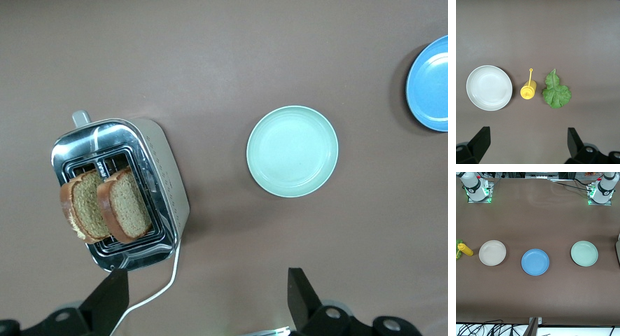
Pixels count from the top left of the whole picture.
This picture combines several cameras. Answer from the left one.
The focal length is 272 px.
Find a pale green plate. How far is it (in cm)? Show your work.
Location: (293, 150)
Opposite edges: (246, 152), (338, 152)
Apparent size = 338 - 246 = 92 px
Actual size ≈ 20.0 cm
Depth = focal length · actual size / apparent size = 272 · 20.0 / 92 = 59.1 cm
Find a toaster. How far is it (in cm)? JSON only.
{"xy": [165, 175], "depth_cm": 47.2}
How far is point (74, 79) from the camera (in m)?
0.56
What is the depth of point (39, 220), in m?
0.62
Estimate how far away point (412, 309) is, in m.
0.69
